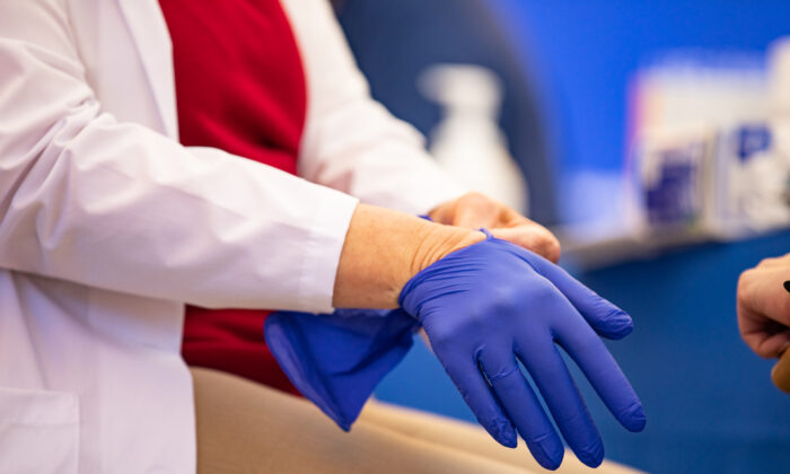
26 centimetres of clearance, enough for the blue nitrile glove at column 524, row 327? Reply YES or NO.
YES

